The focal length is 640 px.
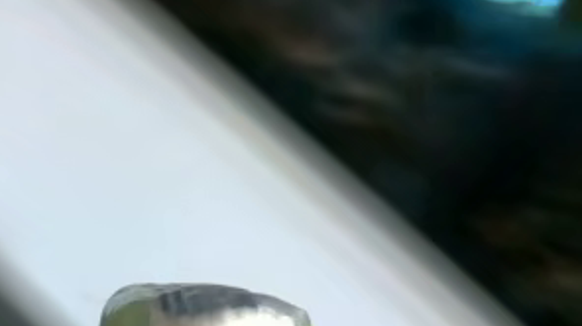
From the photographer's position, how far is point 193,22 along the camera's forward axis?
62.4 centimetres

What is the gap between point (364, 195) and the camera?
604 millimetres

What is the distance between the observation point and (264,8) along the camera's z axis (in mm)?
613

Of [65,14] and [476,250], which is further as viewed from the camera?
[476,250]

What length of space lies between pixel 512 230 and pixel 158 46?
0.349 metres

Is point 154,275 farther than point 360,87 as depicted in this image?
No

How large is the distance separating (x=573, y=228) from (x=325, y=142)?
0.221 metres

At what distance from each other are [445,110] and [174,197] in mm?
250

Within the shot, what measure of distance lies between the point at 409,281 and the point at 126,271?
0.798 ft

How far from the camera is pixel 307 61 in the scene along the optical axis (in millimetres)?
610

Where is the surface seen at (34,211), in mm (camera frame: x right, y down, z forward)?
(-236, 43, 559)

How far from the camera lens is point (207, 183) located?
52.9 centimetres

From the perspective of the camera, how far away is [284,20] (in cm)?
61.1

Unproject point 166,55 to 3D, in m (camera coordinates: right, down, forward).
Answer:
(-0.111, -0.094, 0.563)

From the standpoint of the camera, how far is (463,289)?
1.844 ft

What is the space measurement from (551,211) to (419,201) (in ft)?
0.351

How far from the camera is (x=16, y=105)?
54.4cm

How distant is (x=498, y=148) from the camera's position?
59.0cm

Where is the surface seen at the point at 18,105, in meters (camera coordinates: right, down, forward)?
(-0.242, -0.053, 0.543)

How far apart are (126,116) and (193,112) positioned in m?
0.057

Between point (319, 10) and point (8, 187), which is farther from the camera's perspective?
point (319, 10)
